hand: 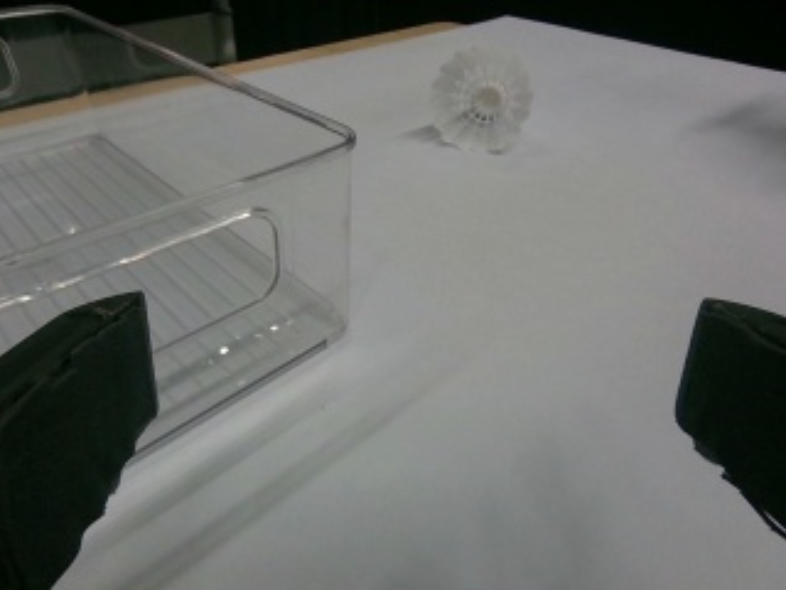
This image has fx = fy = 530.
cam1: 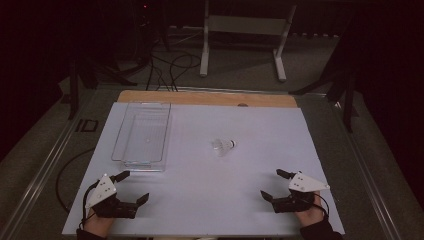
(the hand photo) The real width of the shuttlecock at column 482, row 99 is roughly 6 centimeters.
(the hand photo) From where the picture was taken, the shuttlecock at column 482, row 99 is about 33 centimeters away.
